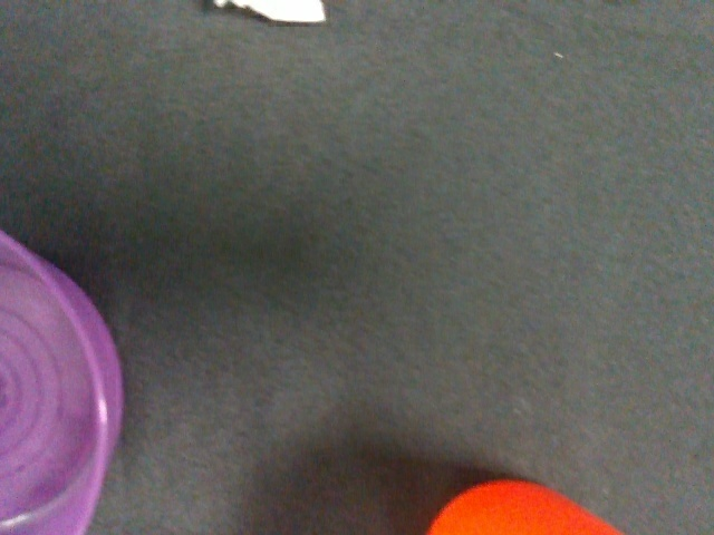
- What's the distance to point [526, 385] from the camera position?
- 21.7 cm.
